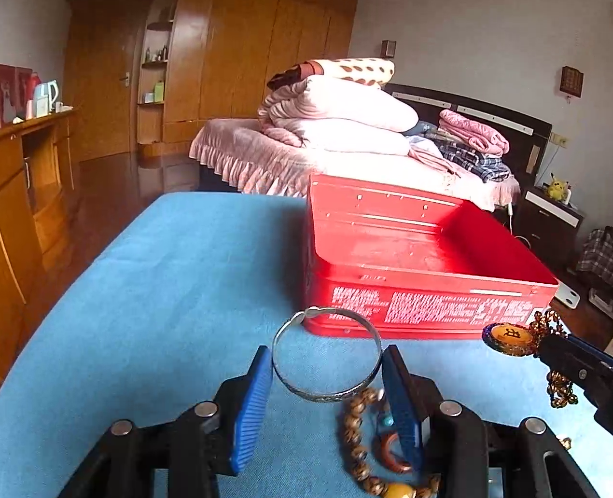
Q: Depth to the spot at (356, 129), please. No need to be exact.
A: around 120 cm
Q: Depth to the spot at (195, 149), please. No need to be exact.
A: around 218 cm
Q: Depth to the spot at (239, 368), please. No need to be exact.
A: around 19 cm
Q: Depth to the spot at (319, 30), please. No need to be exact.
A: around 308 cm
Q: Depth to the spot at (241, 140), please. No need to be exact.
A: around 149 cm
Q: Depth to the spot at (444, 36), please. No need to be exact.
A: around 224 cm
